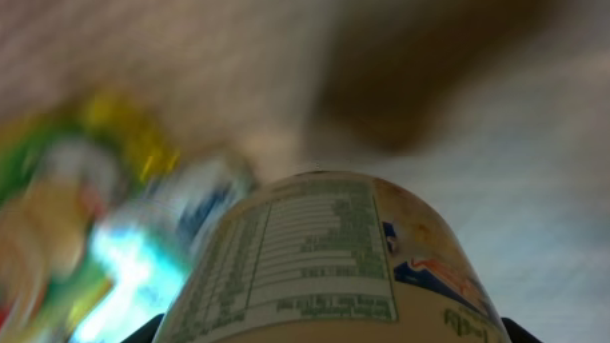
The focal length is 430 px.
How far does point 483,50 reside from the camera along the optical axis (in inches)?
4.70

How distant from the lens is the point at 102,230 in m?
0.137

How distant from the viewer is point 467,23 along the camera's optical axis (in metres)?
0.118

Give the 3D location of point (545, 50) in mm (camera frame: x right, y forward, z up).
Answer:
(66, 114, 34)

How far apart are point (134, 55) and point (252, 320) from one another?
12.9cm

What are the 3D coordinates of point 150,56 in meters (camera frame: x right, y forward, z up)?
(-0.054, 0.159, 0.040)

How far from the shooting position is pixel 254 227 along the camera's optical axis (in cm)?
8.3

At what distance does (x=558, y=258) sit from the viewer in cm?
14.2

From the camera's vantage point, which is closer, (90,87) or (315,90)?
(315,90)

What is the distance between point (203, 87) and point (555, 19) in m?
0.113

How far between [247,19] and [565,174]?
0.365 feet

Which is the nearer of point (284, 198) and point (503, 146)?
point (284, 198)

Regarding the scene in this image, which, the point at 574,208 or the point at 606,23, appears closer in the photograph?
the point at 606,23

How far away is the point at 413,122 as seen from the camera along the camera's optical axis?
137mm

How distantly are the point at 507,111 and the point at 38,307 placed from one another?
144mm

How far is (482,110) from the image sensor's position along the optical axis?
127mm

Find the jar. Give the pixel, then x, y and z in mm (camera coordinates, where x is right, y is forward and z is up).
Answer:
(326, 291), at (3, 64, -18)

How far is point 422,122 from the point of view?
136 millimetres
